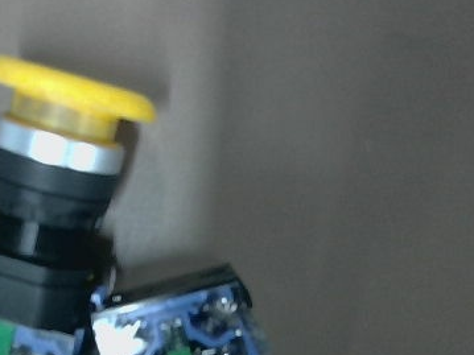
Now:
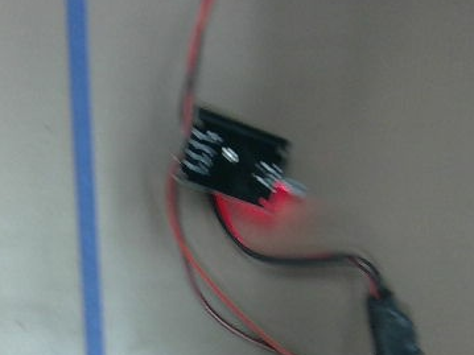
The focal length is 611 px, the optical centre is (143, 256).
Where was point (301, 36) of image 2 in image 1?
out of view
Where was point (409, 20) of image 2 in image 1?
out of view
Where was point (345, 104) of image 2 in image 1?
out of view
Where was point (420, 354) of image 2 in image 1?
out of view
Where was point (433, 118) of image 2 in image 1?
out of view
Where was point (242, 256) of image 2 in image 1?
out of view
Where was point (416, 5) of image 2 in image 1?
out of view
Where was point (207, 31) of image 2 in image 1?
out of view
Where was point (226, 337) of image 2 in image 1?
out of view
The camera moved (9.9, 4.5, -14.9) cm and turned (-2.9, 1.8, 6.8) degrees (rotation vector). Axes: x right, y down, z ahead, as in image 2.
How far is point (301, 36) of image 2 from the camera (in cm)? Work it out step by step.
Match in image 1: out of view, so can't triangulate
Depth by eye ≈ 30.6 cm
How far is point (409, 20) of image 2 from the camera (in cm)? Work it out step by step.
Match in image 1: out of view, so can't triangulate
Depth by eye ≈ 30.3 cm
